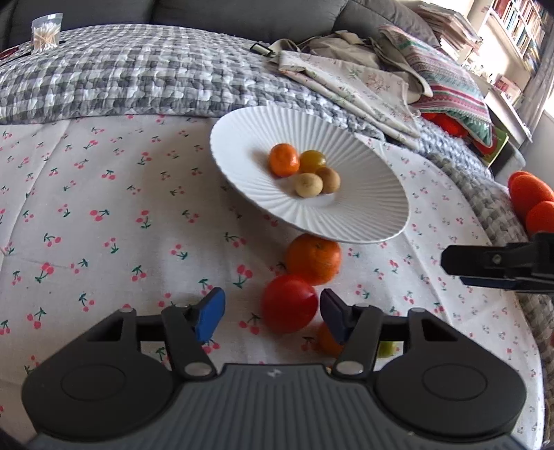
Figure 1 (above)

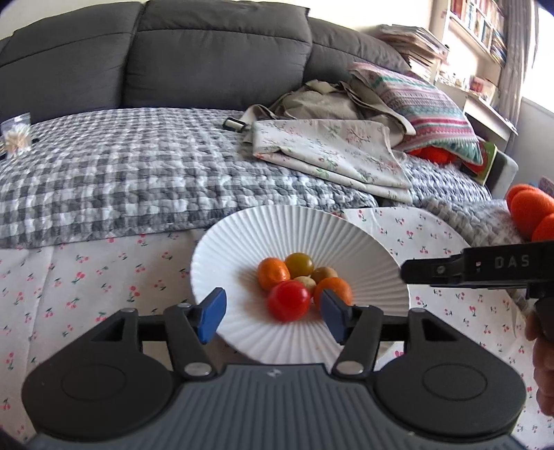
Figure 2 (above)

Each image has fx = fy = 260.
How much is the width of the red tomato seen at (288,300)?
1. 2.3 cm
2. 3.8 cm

2. 3.8 cm

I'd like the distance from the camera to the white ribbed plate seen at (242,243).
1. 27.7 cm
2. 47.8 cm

1. 27.7 cm

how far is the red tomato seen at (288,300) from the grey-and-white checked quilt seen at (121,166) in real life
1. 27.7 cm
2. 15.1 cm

1. 27.7 cm

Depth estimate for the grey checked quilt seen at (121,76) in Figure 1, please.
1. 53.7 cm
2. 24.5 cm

2. 24.5 cm

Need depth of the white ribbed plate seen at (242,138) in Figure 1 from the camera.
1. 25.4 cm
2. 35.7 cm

1. 25.4 cm

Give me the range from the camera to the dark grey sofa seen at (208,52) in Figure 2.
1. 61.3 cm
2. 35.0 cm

1. 61.3 cm

